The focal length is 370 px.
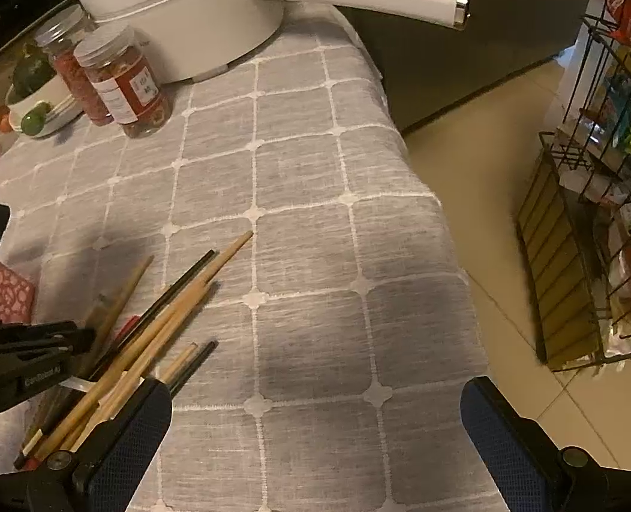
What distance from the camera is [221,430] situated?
203 mm

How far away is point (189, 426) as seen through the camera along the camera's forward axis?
20.6 cm

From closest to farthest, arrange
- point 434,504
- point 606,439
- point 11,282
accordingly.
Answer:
point 434,504 → point 11,282 → point 606,439

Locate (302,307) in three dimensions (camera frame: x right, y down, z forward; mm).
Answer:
(-8, 33, 234)

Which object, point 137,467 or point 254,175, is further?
point 254,175

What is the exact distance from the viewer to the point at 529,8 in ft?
1.832

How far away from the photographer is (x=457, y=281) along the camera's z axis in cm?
22.9

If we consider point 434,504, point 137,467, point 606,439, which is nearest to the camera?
point 137,467

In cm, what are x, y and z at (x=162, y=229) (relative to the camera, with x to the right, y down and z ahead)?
(-12.3, -2.3, 28.2)

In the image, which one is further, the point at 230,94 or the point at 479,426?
the point at 230,94

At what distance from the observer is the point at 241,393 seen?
0.213 m

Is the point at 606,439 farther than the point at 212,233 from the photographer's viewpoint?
Yes

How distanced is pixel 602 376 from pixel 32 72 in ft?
3.084

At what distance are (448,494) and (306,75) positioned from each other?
37.2cm

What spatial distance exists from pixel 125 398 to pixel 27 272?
0.193m

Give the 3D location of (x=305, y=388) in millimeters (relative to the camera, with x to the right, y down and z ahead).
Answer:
(-6, 78, 210)

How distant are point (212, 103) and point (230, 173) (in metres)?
0.106

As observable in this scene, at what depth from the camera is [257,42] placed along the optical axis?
1.183 feet

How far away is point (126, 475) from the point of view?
72 millimetres

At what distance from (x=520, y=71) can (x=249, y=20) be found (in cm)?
81.0

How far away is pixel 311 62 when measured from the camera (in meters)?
0.352

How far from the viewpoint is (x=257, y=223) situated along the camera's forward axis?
0.886ft

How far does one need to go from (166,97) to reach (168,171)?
9.6 cm
